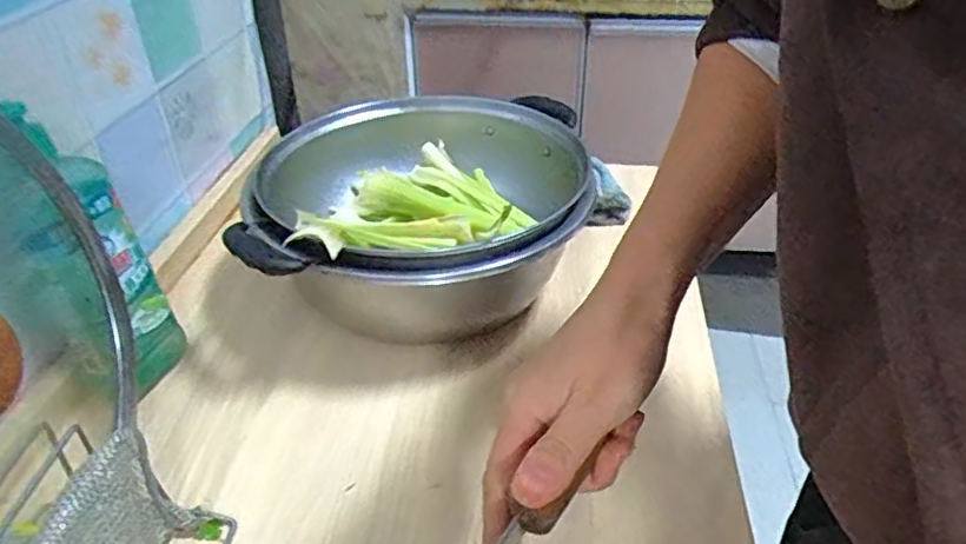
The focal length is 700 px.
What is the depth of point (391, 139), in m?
0.544
